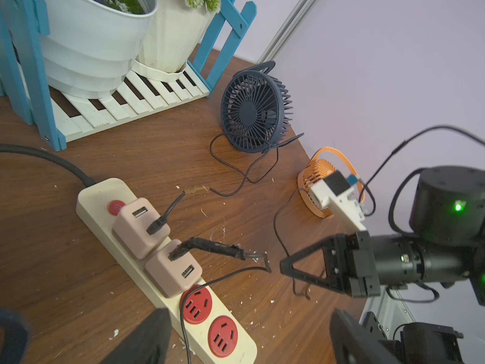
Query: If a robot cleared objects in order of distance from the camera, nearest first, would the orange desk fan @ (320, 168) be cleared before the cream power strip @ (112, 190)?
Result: no
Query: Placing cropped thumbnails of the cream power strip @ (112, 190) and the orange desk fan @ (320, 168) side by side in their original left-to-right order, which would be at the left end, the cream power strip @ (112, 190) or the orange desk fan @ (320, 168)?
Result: the cream power strip
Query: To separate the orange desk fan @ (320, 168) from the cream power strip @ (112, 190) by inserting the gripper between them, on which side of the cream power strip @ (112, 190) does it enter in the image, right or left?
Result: right
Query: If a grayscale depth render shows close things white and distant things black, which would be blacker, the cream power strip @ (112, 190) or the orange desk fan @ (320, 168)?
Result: the orange desk fan
